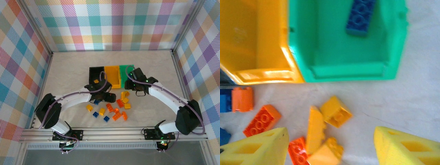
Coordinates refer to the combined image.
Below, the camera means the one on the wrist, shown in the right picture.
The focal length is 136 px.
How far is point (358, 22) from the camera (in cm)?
19.1
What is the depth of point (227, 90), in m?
0.253
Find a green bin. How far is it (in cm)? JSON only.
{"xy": [350, 44], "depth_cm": 20.9}
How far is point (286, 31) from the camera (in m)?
0.152
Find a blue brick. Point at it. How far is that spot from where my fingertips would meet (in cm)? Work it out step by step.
Where the fingertips would meet: at (330, 133), depth ≈ 9.3 cm
Blue brick: at (360, 16), depth ≈ 18.6 cm
Forward = object depth - fingertip depth = 18.6 - 9.3 = 9.3 cm
Right of the fingertips ≈ 4.3 cm
Down from the fingertips ≈ -12.7 cm
Total distance = sqrt(forward^2 + right^2 + down^2) = sqrt(9.3^2 + 4.3^2 + (-12.7)^2) = 16.3 cm
